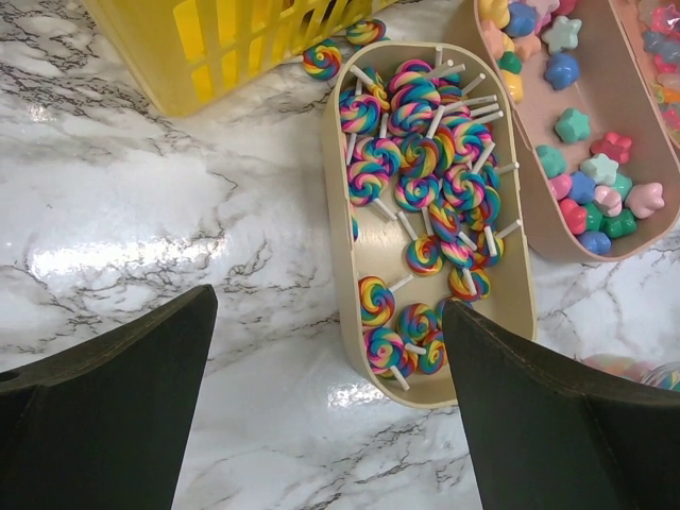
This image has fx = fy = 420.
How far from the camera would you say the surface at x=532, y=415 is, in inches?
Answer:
3.1 inches.
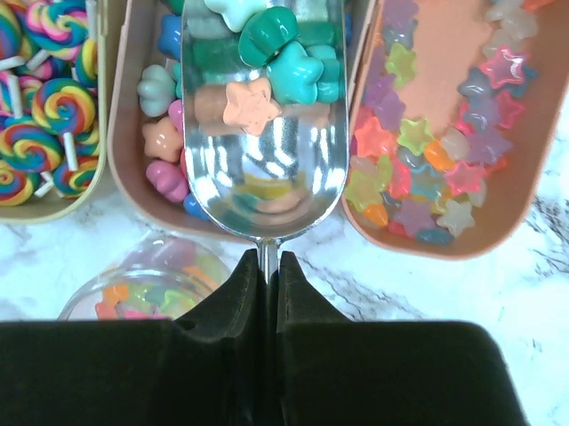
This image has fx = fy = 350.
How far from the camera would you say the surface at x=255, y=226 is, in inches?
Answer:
4.8 inches.
